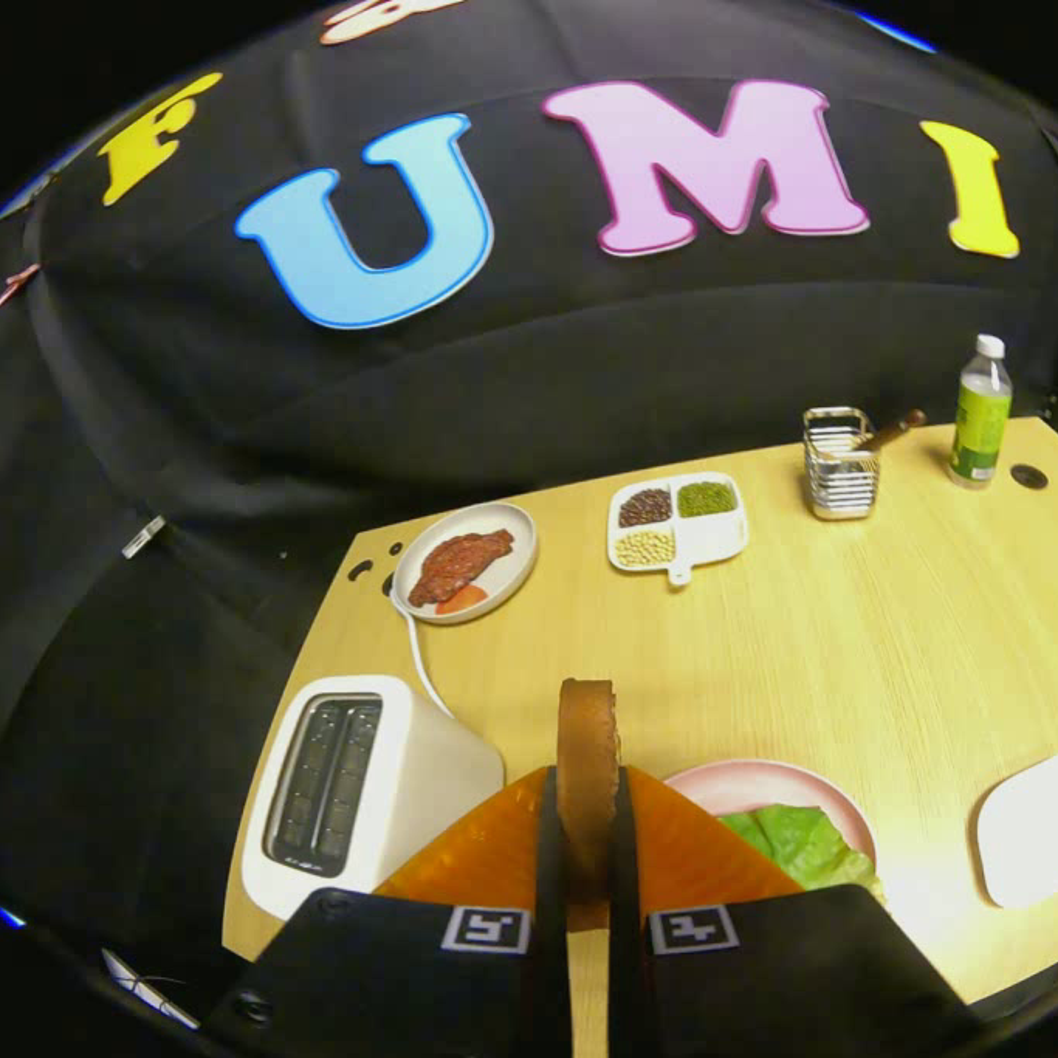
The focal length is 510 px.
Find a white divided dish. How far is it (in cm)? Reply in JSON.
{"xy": [677, 524], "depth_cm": 56.7}
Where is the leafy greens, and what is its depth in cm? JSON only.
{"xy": [806, 845], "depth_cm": 27.2}
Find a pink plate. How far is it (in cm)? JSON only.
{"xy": [745, 779], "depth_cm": 33.7}
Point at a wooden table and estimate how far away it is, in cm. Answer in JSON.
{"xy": [908, 635], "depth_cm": 39.5}
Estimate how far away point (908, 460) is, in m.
0.549
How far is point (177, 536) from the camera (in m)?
0.718
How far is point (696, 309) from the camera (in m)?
0.526
